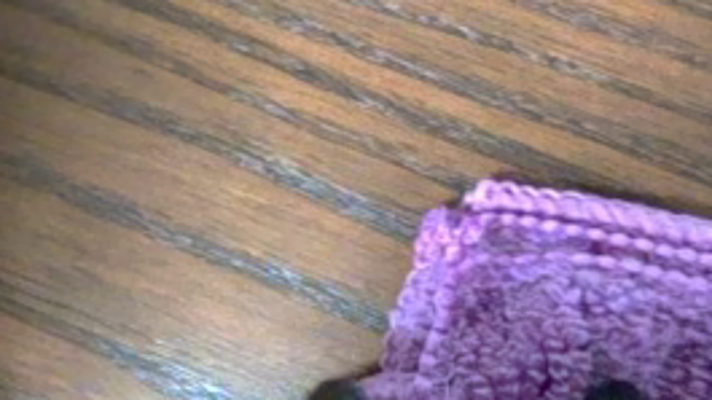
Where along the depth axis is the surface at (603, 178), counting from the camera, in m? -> 0.108 m
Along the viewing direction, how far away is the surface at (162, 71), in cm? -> 11.8 cm
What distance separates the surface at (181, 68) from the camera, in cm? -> 11.7 cm
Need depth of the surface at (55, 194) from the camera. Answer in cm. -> 11.7 cm
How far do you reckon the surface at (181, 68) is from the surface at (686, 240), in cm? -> 6.8 cm
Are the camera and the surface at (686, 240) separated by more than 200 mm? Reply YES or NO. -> NO
